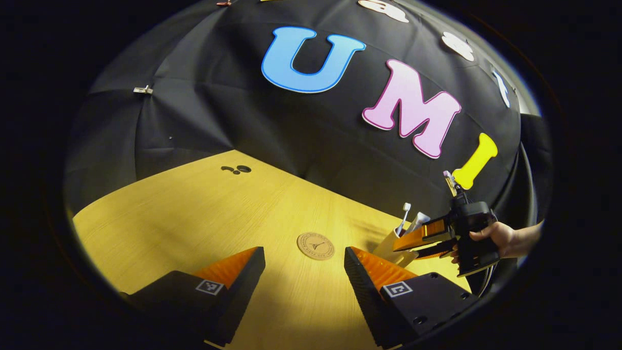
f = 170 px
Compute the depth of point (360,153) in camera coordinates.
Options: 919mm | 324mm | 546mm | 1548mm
546mm
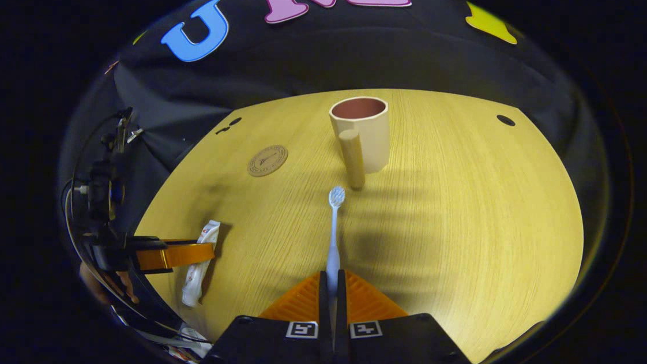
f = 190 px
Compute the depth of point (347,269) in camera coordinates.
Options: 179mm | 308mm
179mm
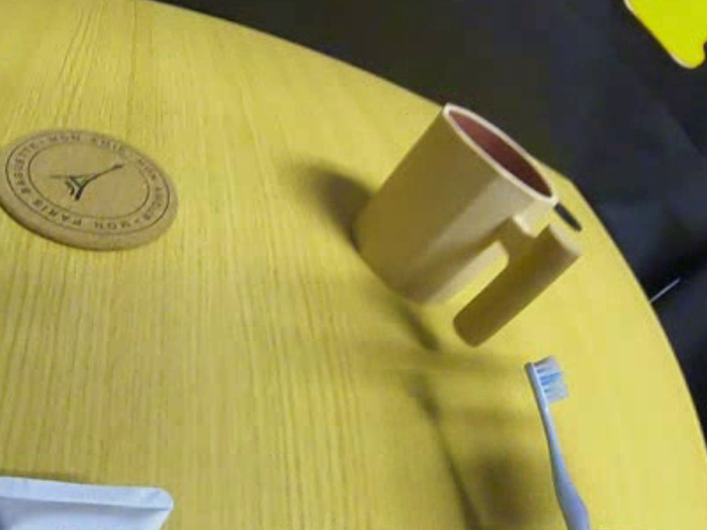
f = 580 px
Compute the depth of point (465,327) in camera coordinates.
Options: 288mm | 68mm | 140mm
288mm
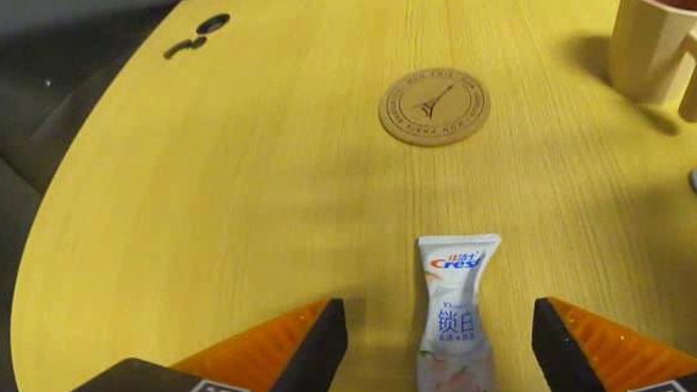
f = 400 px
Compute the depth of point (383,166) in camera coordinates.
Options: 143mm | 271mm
271mm
